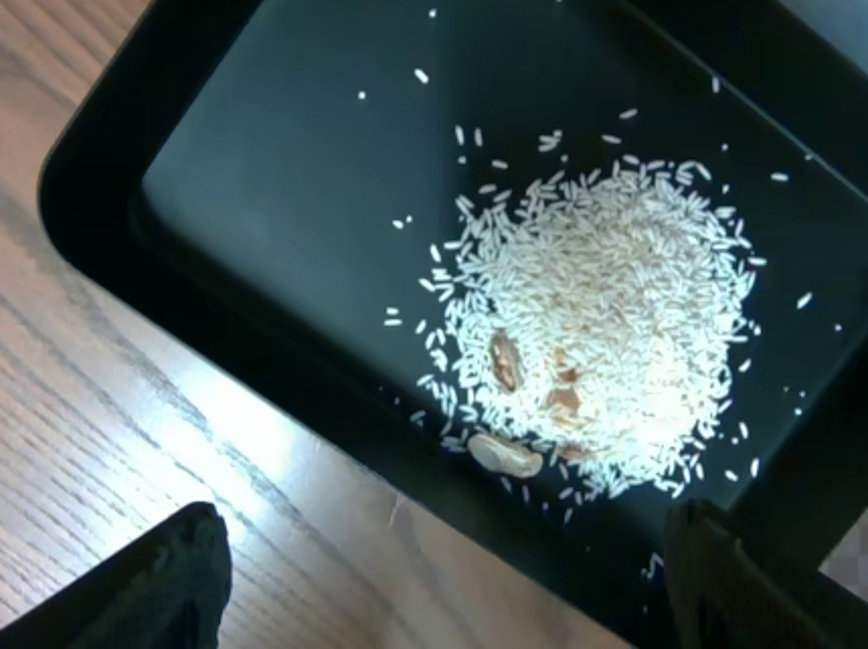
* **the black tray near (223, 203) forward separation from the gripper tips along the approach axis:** 15.0 centimetres
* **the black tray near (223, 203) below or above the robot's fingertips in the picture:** Above
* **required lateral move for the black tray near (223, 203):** Left
